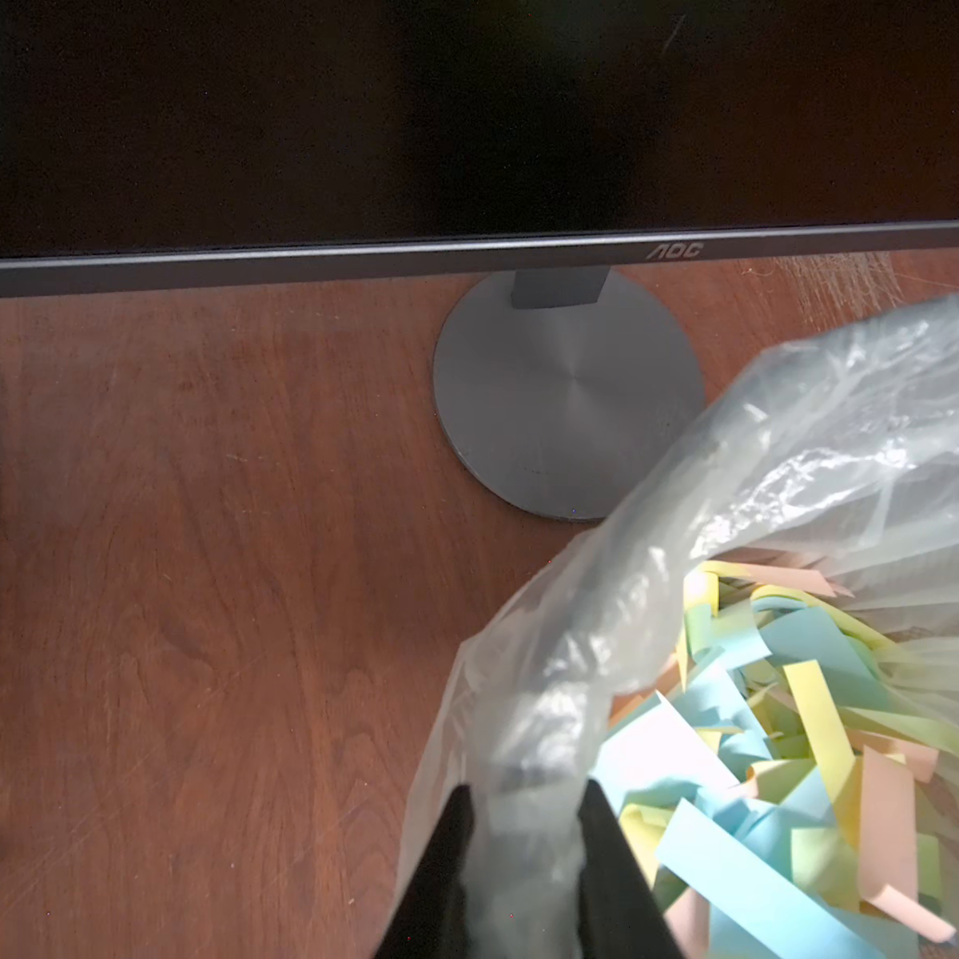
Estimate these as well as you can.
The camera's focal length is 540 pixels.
how much to nudge the hand left or right for the pale yellow sticky note @ 805,677
Report lengths in centimeters. Round it. -> About 10 cm to the right, I think.
If the hand keeps moving straight where it points, how far until the fingertips are level with the pale yellow sticky note @ 805,677 in centimeters? Round it. -> About 8 cm along the axis.
